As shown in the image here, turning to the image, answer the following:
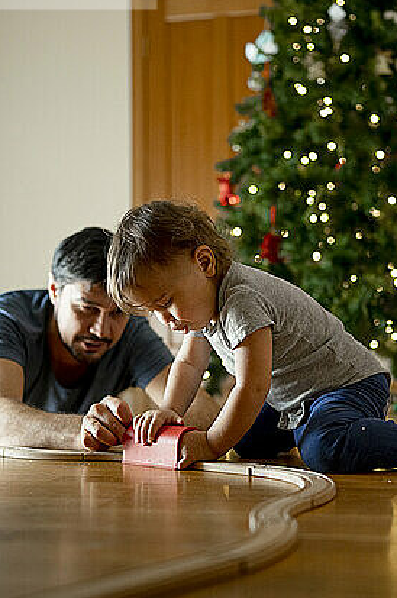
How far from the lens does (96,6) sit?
18.1ft

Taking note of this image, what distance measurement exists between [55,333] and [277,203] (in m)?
1.41

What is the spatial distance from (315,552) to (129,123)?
466 cm

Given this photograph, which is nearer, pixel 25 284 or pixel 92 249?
pixel 92 249

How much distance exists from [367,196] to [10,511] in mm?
2280

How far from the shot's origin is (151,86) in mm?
5396

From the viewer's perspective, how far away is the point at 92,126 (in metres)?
5.47

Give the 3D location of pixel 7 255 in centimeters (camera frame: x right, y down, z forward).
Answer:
(-110, -25, 554)

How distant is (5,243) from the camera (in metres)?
5.55

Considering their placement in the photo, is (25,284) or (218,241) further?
(25,284)

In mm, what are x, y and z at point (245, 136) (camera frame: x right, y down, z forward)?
(167, -575, 3384)

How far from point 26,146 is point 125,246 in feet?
13.7

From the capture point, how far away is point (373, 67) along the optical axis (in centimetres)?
331

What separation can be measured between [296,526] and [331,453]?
57 centimetres

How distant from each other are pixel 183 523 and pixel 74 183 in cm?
454

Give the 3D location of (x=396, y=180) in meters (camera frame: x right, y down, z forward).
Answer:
(0.70, -0.42, 3.34)

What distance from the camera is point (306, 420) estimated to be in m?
1.75

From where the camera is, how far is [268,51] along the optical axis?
11.3 ft

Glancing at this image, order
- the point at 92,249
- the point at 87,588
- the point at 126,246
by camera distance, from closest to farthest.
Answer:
the point at 87,588, the point at 126,246, the point at 92,249

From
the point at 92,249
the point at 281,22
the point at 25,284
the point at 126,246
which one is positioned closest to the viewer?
the point at 126,246

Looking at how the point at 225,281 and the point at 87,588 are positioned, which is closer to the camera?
the point at 87,588

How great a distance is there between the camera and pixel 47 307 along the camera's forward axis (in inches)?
83.8

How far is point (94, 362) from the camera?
2.13 m
